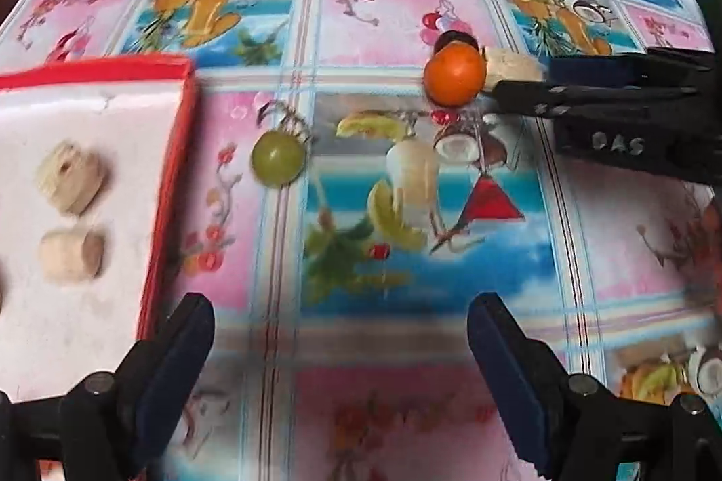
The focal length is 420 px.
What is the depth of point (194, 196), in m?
0.198
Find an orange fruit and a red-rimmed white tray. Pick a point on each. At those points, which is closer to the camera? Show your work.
Orange fruit: pixel (455, 71), depth ≈ 20.1 cm
Red-rimmed white tray: pixel (128, 108), depth ≈ 22.4 cm
Compare the depths: 20.1 < 22.4
Answer: orange fruit
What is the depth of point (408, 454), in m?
0.139
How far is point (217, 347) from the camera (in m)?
0.162
